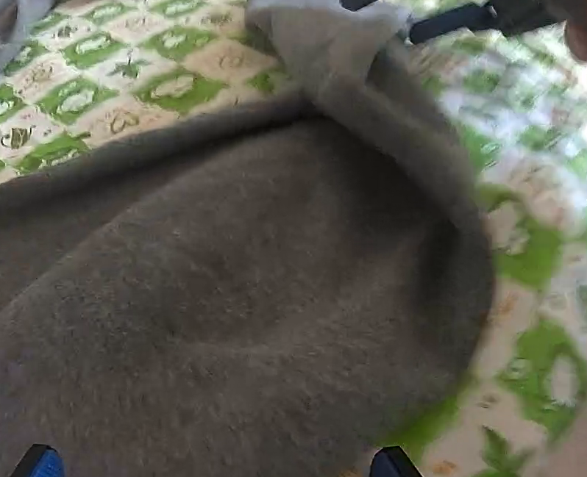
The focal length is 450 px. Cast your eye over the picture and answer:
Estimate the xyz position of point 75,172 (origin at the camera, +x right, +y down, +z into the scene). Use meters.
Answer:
(-0.096, -0.033, 0.186)

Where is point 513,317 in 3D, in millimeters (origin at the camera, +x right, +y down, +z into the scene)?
(84, 25, 154)

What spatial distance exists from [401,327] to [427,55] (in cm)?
21.1

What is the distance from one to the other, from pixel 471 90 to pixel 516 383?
0.18 m

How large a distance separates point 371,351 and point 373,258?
0.04 meters

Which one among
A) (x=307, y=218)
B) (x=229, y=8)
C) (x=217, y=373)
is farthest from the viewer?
(x=229, y=8)

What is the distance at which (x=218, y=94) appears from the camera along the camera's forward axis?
0.823 feet

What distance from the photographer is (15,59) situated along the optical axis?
0.30m

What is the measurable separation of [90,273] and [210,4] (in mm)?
284

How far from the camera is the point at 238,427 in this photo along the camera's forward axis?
120 millimetres

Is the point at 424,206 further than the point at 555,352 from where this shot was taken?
Yes

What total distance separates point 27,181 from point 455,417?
19.9 centimetres

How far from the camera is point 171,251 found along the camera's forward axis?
5.93 inches

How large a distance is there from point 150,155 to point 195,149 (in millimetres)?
20

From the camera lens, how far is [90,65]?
28.2cm

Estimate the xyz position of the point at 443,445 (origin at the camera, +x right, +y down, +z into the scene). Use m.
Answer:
(0.049, 0.061, 0.125)

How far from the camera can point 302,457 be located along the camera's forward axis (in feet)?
0.39

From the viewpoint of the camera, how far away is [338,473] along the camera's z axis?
0.391ft

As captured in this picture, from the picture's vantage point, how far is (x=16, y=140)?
23.3 cm

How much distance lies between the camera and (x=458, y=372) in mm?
139

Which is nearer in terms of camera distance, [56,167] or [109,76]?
[56,167]

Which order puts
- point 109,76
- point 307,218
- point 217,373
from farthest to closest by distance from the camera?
point 109,76 → point 307,218 → point 217,373

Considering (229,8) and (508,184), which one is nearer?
(508,184)
